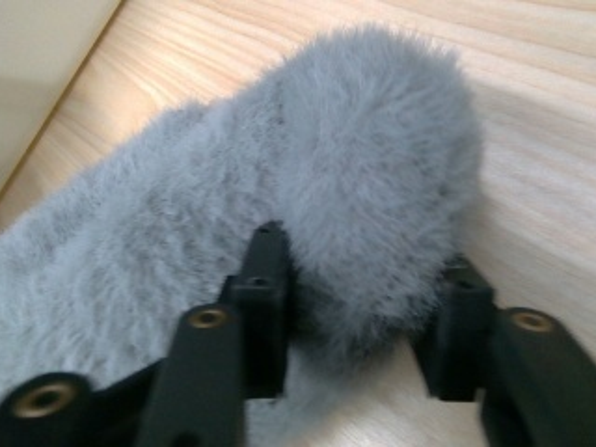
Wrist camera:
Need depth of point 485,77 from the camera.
12.7 cm

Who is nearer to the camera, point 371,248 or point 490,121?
point 371,248

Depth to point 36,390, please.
5.5 cm

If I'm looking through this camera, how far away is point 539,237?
10.7 cm

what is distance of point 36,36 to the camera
22.8 cm

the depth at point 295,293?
8.7 cm

